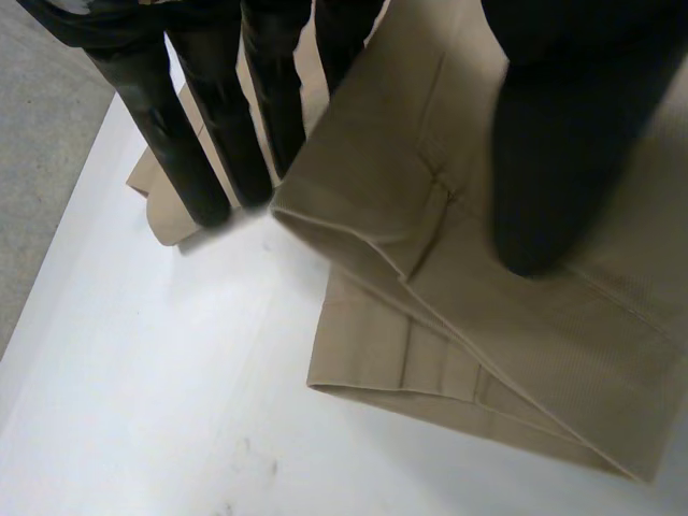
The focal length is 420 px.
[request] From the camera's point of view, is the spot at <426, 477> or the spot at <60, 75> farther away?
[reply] spot at <60, 75>
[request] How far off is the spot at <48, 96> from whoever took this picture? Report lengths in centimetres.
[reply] 57.9
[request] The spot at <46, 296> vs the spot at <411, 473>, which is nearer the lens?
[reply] spot at <411, 473>
